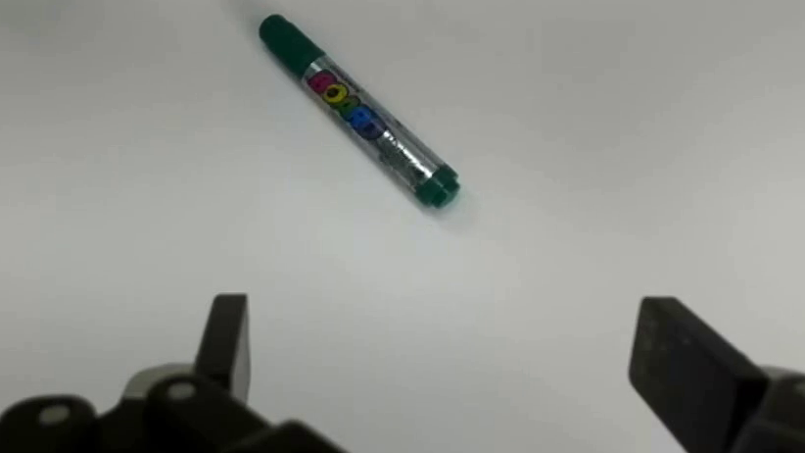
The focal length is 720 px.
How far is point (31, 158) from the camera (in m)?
0.381
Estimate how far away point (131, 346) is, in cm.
36.5
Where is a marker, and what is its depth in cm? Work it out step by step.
Position in the image: (382, 135)
Opposite edges: (261, 25), (452, 199)
Apparent size = √((452 - 261)² + (199 - 25)²) = 258 px
Physical size ≈ 12.5 cm
Distance = focal length · physical size / apparent size = 720 · 12.5 / 258 = 34.9 cm
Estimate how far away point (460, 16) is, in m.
0.330
